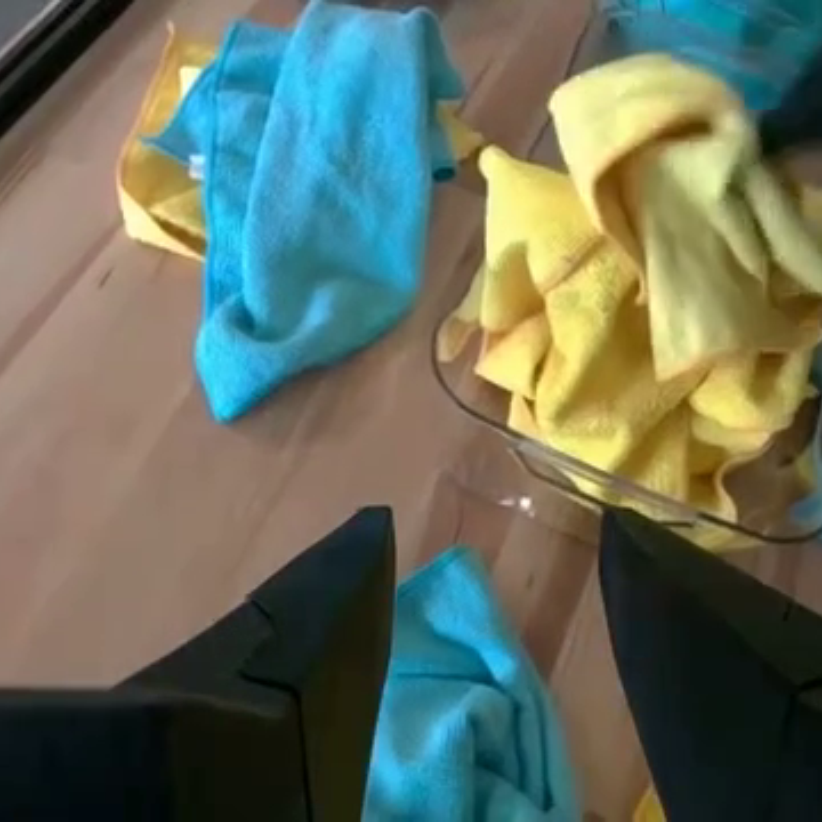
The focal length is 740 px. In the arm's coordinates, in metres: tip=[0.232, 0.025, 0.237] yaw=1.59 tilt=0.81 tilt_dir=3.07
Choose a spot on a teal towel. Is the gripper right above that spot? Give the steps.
Teal towel: at (304, 115)
Where the gripper would land: (418, 696)
Offset right in the picture ≈ -0.066 m
Offset up in the picture ≈ 0.293 m
Picture right, in the arm's axes = (cos(yaw), sin(yaw)) = (cos(1.59), sin(1.59)) = (-0.019, 1.000)
Picture up, in the arm's axes = (-sin(yaw), cos(yaw)) = (-1.000, -0.019)
Move = offset right * picture right + offset up * picture up = -0.066 * (-0.019, 1.000) + 0.293 * (-1.000, -0.019) = (-0.292, -0.072) m
Goal = tip + move = (0.232, 0.025) + (-0.292, -0.072) = (-0.060, -0.047) m
Distance to move = sqrt((-0.292)^2 + (-0.072)^2) = 0.301 m
Lined up (within 0.02 m)? 0.301 >= 0.02, so no
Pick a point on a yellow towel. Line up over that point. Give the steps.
Yellow towel: at (658, 281)
Where the gripper would land: (418, 696)
Offset right in the picture ≈ 0.092 m
Offset up in the picture ≈ 0.151 m
Picture right, in the arm's axes = (cos(yaw), sin(yaw)) = (cos(1.59), sin(1.59)) = (-0.019, 1.000)
Picture up, in the arm's axes = (-sin(yaw), cos(yaw)) = (-1.000, -0.019)
Move = offset right * picture right + offset up * picture up = 0.092 * (-0.019, 1.000) + 0.151 * (-1.000, -0.019) = (-0.153, 0.089) m
Goal = tip + move = (0.232, 0.025) + (-0.153, 0.089) = (0.079, 0.114) m
Distance to move = sqrt((-0.153)^2 + 0.089^2) = 0.177 m
Lined up already (within 0.02 m)? 0.177 >= 0.02, so no
